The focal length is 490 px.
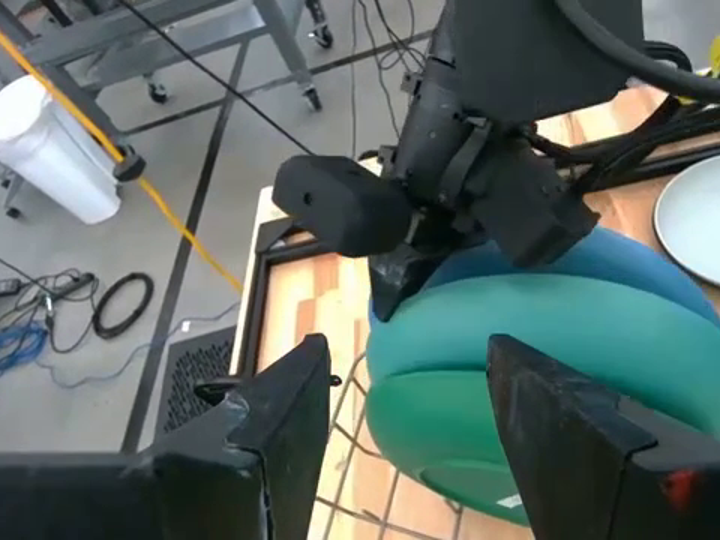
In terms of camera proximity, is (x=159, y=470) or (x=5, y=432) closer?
(x=159, y=470)

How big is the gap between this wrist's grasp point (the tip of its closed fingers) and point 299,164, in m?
0.131

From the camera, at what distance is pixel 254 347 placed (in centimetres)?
67.4

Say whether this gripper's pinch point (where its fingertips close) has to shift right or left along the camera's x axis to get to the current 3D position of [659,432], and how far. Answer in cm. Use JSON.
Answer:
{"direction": "right", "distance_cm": 2.7}

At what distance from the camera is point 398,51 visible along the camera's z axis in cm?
249.5

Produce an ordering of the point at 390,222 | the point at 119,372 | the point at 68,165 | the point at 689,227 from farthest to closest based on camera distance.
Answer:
1. the point at 68,165
2. the point at 119,372
3. the point at 689,227
4. the point at 390,222

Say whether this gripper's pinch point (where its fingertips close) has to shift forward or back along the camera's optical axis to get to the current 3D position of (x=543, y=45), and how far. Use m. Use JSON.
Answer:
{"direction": "forward", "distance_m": 0.051}

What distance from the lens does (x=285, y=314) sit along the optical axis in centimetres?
70.0

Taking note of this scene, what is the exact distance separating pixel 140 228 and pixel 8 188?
128.8 centimetres

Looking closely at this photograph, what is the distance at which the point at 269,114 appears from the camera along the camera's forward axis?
2558 mm

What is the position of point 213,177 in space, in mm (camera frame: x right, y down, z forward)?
(-716, -452, 2395)

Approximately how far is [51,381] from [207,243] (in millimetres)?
820

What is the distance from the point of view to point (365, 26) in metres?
2.764

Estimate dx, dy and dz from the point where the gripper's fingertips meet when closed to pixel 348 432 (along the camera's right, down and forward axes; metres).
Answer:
(-0.025, 0.169, 0.455)

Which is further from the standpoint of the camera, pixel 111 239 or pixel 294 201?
pixel 111 239

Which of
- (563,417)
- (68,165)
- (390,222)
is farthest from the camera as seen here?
(68,165)

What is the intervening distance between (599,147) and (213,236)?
5.805ft

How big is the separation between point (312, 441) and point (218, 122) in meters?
2.853

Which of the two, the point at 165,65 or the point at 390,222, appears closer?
the point at 390,222

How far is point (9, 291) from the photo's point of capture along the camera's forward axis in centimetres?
238.4

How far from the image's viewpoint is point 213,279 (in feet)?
6.465

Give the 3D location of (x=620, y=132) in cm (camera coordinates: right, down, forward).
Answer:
(36.9, -19.5, 67.8)

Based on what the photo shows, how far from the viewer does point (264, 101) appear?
265.9cm

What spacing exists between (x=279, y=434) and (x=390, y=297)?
0.685ft

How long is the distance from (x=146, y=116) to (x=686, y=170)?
10.271 feet

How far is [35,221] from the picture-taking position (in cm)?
275.2

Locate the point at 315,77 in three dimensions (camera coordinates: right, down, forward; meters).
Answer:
(-0.238, -1.038, 2.623)
